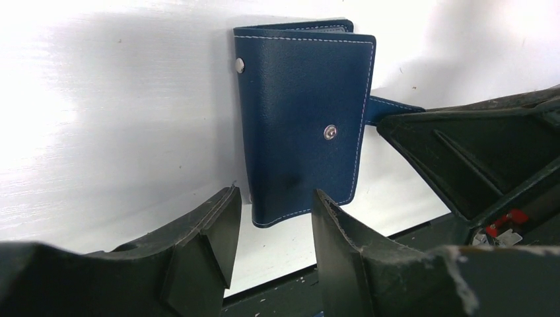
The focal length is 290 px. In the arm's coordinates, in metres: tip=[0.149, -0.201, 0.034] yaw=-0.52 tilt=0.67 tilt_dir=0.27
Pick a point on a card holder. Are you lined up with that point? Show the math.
Card holder: pixel (300, 119)
Spot straight below the gripper: (268, 187)
Gap right in the picture ~ 0.019 m
Gap up in the picture ~ 0.035 m
Picture right, in the arm's axes = (cos(yaw), sin(yaw)) = (cos(-0.52), sin(-0.52)) = (0.868, -0.497)
Picture up, in the arm's axes = (-sin(yaw), cos(yaw)) = (0.497, 0.868)
Move = gap right * picture right + gap up * picture up = 0.019 * (0.868, -0.497) + 0.035 * (0.497, 0.868) = (0.034, 0.021) m
Goal = tip + move = (0.149, -0.201) + (0.034, 0.021) = (0.183, -0.180) m
Distance to move = sqrt(0.034**2 + 0.021**2) = 0.040 m
Lined up (within 0.02 m)? 0.040 >= 0.02, so no
